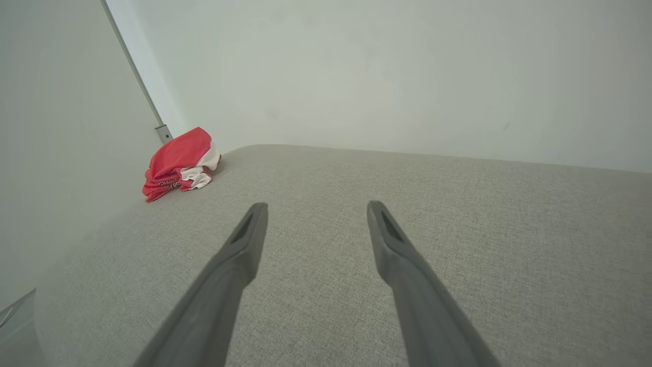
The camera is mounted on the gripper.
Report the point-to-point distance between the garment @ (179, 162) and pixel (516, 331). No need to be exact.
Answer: approximately 20 inches
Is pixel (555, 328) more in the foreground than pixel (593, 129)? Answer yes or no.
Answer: yes
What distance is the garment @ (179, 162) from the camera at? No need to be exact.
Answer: approximately 17 inches
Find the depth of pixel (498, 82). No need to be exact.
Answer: approximately 17 inches
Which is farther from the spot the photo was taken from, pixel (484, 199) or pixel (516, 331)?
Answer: pixel (484, 199)
